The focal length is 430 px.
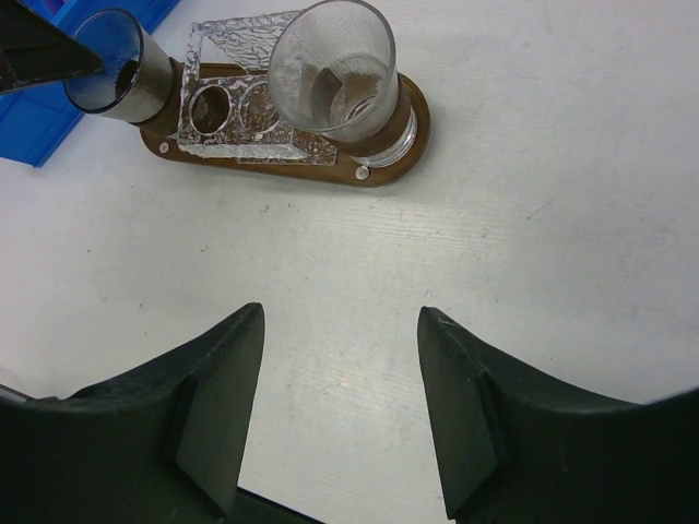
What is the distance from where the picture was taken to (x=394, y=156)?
0.340 meters

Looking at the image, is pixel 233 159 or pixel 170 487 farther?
pixel 233 159

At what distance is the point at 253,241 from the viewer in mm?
421

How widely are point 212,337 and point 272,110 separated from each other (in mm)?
230

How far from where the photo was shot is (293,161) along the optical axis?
380mm

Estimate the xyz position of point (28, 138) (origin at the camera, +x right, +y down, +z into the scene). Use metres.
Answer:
(-0.377, -0.145, 0.504)

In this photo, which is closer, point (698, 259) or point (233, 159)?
point (698, 259)

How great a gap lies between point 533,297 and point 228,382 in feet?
0.930

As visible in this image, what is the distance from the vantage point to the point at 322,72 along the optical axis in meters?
0.301

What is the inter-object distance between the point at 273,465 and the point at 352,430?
0.087m

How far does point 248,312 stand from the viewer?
0.436 feet

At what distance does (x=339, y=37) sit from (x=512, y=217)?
0.187 m

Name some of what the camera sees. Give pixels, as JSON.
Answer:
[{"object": "clear cup", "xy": [333, 72]}]

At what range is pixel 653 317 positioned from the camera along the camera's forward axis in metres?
0.302

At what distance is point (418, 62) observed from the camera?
0.377 metres

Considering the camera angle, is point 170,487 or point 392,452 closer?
point 170,487

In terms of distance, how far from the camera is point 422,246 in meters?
0.364

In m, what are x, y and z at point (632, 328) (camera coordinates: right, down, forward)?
(0.206, 0.049, 0.306)
